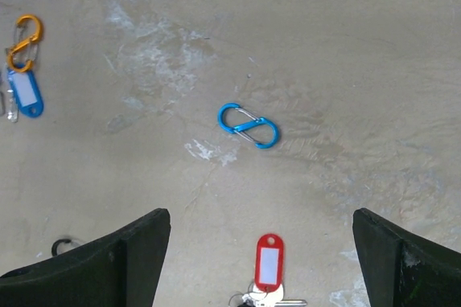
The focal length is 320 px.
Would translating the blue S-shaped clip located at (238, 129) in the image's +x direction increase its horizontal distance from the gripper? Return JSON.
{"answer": false}
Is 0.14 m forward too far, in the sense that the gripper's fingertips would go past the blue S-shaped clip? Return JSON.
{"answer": true}
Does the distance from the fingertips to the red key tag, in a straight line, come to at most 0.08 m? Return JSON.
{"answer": false}
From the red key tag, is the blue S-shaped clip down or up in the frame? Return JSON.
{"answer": "up"}
